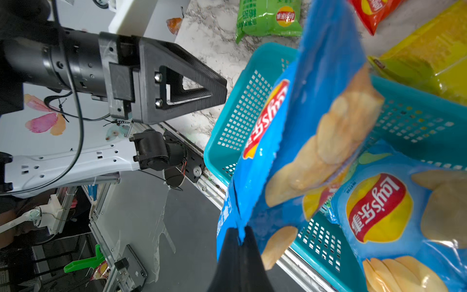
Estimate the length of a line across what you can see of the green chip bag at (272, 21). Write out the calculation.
Real span ≈ 13.7 cm
Opposite edges: (237, 21), (298, 21)
Apparent span = 298 − 237 = 61 px
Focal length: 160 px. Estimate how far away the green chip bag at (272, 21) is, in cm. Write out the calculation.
Depth = focal length × real span / apparent span = 160 × 13.7 / 61 = 35.9 cm
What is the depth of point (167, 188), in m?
0.538
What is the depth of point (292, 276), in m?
0.349
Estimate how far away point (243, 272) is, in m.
0.064
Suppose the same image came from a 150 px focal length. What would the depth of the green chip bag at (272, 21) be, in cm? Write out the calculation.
Depth = focal length × real span / apparent span = 150 × 13.7 / 61 = 33.7 cm
